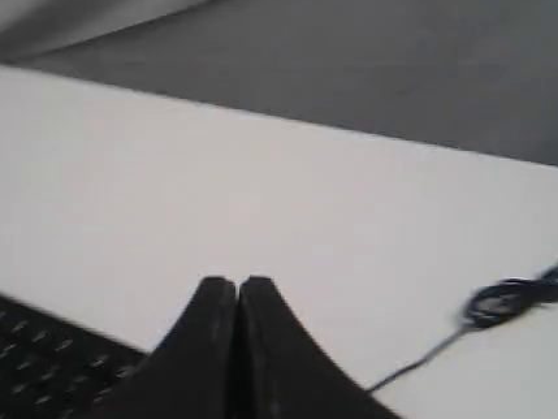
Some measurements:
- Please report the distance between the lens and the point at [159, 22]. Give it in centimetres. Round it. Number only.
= 117
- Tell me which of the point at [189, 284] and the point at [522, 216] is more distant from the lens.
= point at [522, 216]
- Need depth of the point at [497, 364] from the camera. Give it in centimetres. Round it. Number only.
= 42
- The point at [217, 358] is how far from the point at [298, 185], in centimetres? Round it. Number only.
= 49
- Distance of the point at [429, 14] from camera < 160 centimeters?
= yes
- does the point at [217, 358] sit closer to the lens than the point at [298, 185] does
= yes
